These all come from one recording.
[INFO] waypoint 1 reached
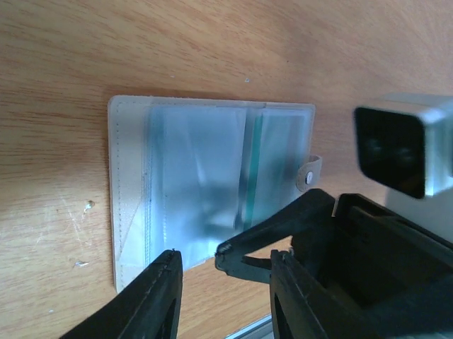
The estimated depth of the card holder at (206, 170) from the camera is 16.2 cm.
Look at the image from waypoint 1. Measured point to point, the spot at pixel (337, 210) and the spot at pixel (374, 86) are 17.1 cm apart.
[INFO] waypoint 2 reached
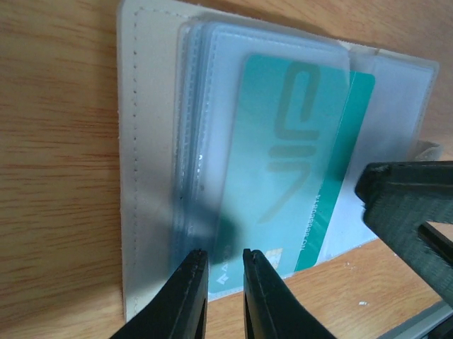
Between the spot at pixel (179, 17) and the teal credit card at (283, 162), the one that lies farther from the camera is the teal credit card at (283, 162).
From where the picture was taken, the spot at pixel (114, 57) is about 6.8 cm away.
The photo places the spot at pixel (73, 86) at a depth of 6.6 cm.
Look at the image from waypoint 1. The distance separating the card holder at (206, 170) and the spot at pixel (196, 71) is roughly 5.5 cm.
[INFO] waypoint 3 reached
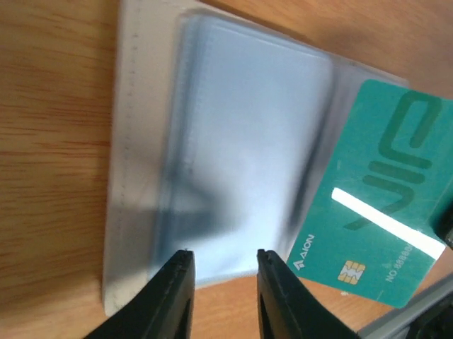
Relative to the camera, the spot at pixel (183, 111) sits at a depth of 8.5 cm.
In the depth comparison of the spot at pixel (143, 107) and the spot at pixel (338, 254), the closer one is the spot at pixel (143, 107).
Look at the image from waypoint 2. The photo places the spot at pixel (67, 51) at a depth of 6.3 cm.
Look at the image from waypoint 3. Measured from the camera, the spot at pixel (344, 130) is 10.0 cm away.
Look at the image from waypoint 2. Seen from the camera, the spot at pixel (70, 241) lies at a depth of 7.8 cm.
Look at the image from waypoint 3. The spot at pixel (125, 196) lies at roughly 8.8 cm from the camera.
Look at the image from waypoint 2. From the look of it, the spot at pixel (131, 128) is 7.2 cm from the camera.
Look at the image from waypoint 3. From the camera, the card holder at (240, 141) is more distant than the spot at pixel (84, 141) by 2.0 cm.
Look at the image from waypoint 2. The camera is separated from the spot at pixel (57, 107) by 6.6 cm.
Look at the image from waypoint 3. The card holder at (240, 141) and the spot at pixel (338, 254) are 6.3 cm apart.
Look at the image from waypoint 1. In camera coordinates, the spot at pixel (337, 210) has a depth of 17.8 cm.
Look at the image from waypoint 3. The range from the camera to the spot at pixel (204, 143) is 9.1 cm.
